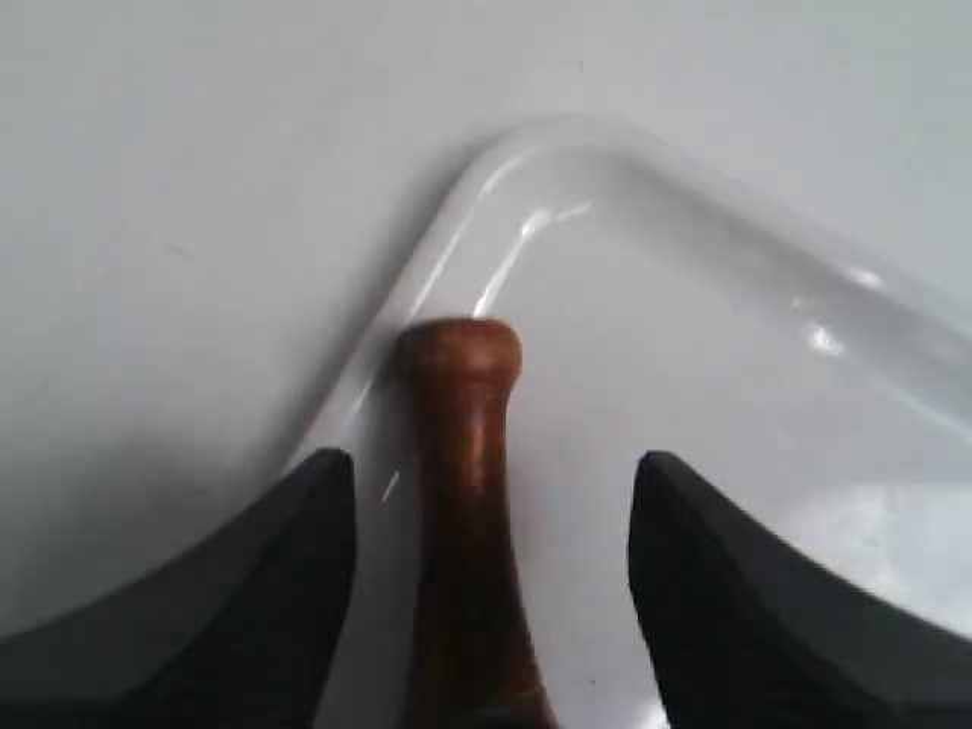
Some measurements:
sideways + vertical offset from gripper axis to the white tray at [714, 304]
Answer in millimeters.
It's 49 millimeters right and 23 millimeters up in the gripper's frame.
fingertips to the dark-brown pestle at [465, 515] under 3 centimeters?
Yes
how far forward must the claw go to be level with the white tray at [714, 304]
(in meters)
Close to 0.053 meters.
